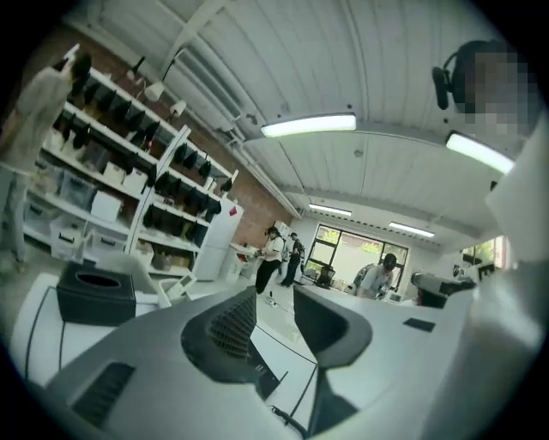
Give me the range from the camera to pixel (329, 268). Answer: 441 cm
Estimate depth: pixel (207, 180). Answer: 181 cm
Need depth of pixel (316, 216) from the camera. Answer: 524 cm
